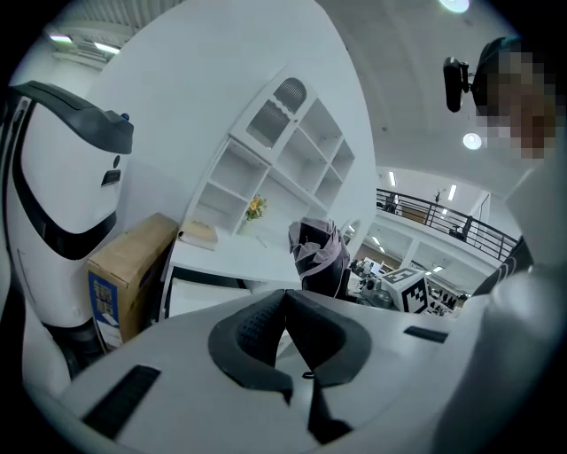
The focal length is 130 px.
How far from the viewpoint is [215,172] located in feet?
2.726

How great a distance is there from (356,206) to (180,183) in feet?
7.523

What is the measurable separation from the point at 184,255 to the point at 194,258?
36mm

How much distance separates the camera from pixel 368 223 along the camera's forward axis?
2.641 metres

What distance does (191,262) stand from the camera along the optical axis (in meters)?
0.397

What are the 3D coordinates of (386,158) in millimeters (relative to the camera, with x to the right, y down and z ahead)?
(4248, -2862, 4434)

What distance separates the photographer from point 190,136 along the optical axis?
0.679 m

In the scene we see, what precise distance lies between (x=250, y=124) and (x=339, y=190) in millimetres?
991

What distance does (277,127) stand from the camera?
0.740 m

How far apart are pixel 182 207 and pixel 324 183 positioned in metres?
1.329

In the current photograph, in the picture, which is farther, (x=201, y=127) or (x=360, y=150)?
(x=360, y=150)

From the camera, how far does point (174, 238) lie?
2.254ft

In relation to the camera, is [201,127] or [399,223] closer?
[201,127]

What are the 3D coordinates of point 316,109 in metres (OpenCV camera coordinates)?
(0.260, -0.966, 0.877)

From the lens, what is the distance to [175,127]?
60.6 cm

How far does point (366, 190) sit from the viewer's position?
2.075 m

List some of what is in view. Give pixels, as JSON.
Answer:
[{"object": "umbrella", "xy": [318, 253]}]

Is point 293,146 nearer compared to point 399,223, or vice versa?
point 293,146
